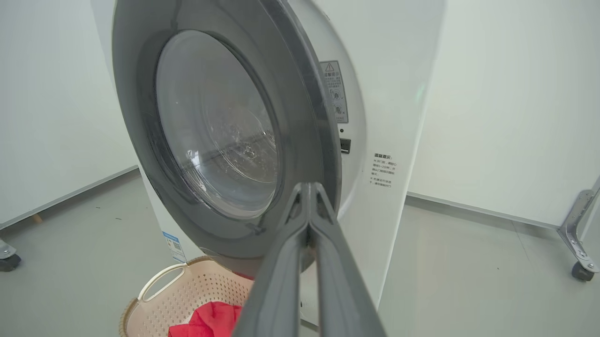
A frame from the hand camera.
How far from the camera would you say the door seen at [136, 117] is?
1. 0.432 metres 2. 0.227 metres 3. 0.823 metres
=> 1
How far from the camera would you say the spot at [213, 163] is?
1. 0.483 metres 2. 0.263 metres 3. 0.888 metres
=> 1
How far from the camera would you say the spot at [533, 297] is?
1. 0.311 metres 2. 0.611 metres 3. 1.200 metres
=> 2
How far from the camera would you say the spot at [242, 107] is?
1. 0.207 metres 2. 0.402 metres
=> 2
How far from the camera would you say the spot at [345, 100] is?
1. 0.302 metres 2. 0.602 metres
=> 1
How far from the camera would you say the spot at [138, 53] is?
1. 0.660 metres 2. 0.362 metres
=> 2
